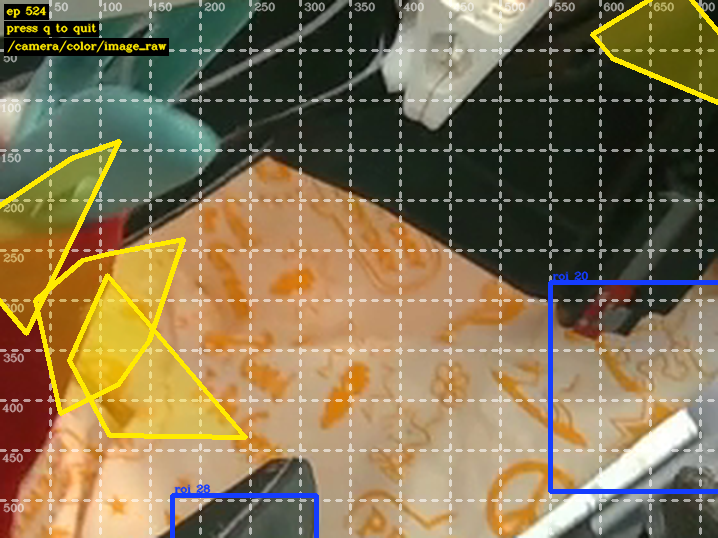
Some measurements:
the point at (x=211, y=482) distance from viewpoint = 35.7 centimeters
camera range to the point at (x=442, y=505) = 29.6 centimeters
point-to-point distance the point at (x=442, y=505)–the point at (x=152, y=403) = 14.0 centimeters
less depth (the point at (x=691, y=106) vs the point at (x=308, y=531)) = the point at (x=308, y=531)
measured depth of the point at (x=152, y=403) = 39.0 centimeters
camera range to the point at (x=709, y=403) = 89.4 centimeters
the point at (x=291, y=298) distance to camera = 40.5 centimeters
